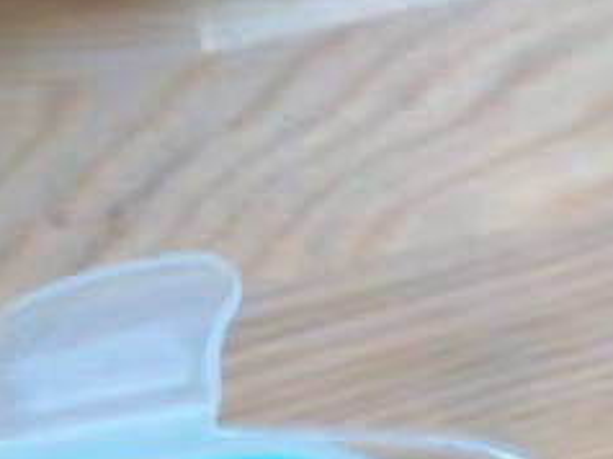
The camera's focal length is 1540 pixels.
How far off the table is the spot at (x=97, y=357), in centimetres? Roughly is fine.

roughly 0 cm

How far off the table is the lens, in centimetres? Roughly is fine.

roughly 29 cm

